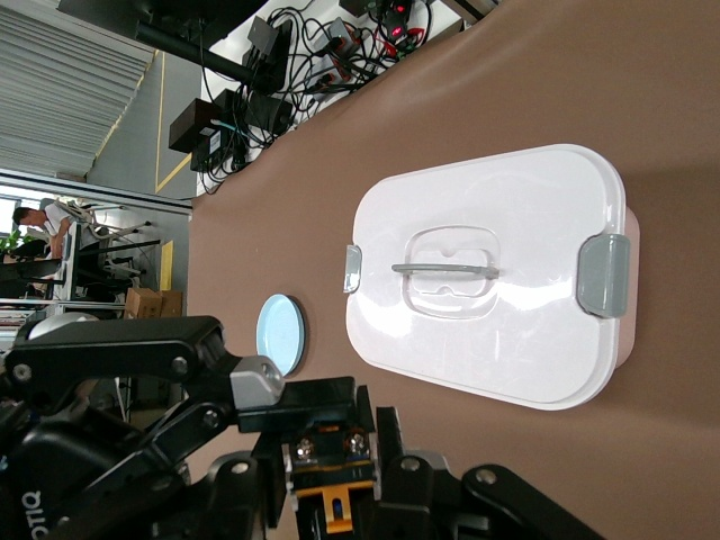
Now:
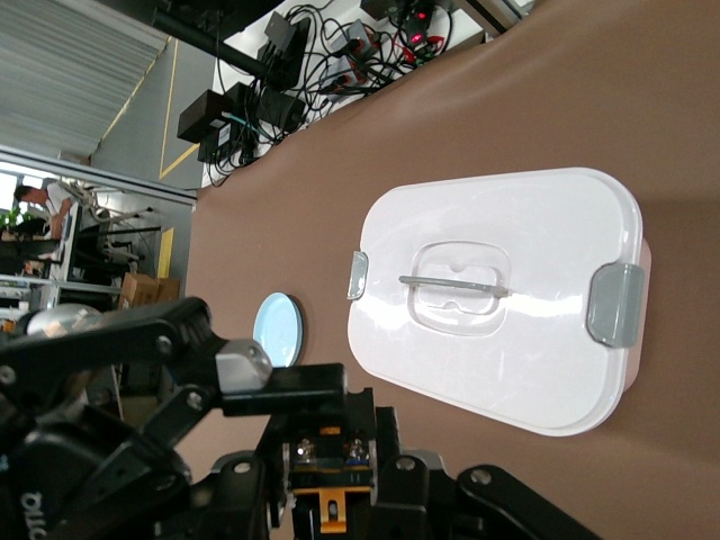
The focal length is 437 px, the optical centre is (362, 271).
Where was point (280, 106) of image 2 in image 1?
[268, 109]
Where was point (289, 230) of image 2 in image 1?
[285, 231]
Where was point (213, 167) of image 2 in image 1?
[206, 175]
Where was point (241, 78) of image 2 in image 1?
[227, 84]
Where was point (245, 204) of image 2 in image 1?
[240, 209]
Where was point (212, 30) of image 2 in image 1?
[195, 39]
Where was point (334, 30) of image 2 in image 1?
[316, 30]
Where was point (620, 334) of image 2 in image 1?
[610, 304]
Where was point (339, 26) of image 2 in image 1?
[320, 25]
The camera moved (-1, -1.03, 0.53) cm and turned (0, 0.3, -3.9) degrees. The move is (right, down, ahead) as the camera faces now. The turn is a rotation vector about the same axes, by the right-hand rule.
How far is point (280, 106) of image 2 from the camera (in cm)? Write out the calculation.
In image 1: (268, 109)
Lens distortion: small
Without the rotation = (268, 109) rotated by (0, -0.3, 3.9) degrees = (277, 103)
Parallax in x = 277 − 280 = -3 px, too small to triangulate
Depth ≈ 108.2 cm
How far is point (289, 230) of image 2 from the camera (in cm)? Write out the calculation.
In image 1: (285, 231)
Lens distortion: small
Without the rotation = (285, 231) rotated by (0, -0.3, 3.9) degrees = (286, 226)
Parallax in y = 226 − 230 = -4 px, too small to triangulate
Depth ≈ 100.3 cm
